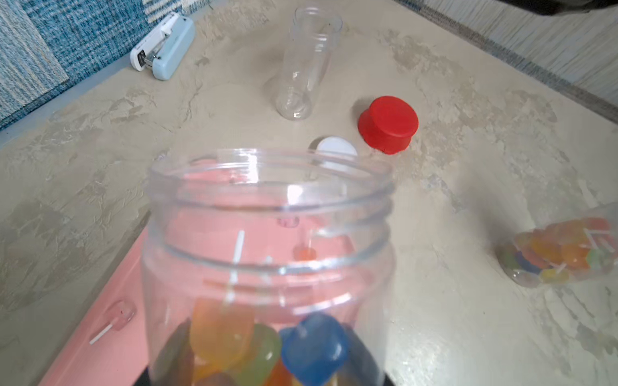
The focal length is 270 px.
From the camera, how far is the spot at pixel 173,17? Roughly is fine. Say it as you would aloud.
thirty-five centimetres
distance camera the spot at pixel 65,68
Roughly is fine. Say it as you would aloud.
thirty-one centimetres
distance from camera to the spot at pixel 268,88? Roughly is fine. Say it as you would aloud.
thirty-seven centimetres
what is distance of the spot at pixel 293,137 to the camera
Roughly is fine. Say it as you would aloud.
thirty-five centimetres
So how far is the spot at pixel 268,88 from the spot at pixel 293,137? Roughly is fine. Say it as you would aloud.
eight centimetres
Could you work out the distance between the spot at pixel 186,73 and the spot at pixel 566,337? Roughly is fine. Say it as you would aloud.
fifty-two centimetres
Depth ordering question: the spot at pixel 78,272 in front of the spot at pixel 566,337 relative to the camera?
yes
